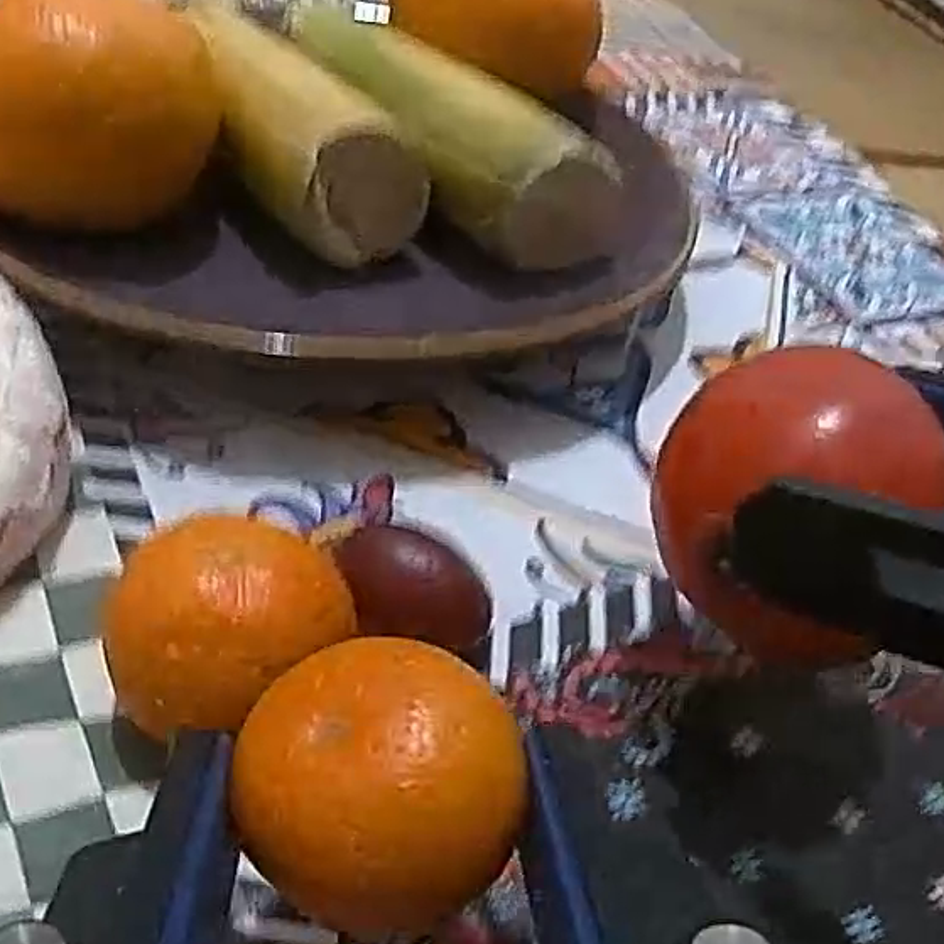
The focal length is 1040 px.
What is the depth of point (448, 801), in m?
0.10
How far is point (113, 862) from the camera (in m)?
0.09
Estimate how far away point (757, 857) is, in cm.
15.1
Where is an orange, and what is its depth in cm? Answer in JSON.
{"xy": [377, 770], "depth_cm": 10.3}
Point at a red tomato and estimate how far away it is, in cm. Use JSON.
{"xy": [799, 412], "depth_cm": 14.0}
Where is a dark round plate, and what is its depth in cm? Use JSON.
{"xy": [208, 274], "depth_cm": 23.0}
